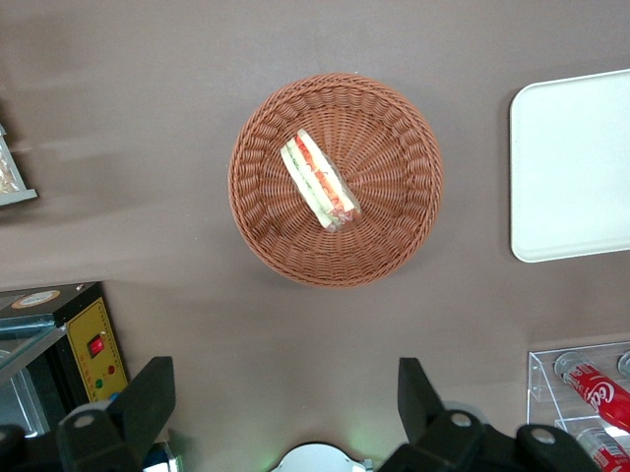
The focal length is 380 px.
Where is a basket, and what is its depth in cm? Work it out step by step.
Location: (381, 145)
Opposite edges: (229, 180), (441, 180)
Size in pixels = 441 - 229 = 212 px
Physical size ≈ 28.7 cm
Distance from the camera = focal length × physical size / size in pixels = 380 × 28.7 / 212 = 51.4 cm
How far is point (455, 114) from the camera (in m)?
0.55
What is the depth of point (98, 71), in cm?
53.4
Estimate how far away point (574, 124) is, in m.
0.55
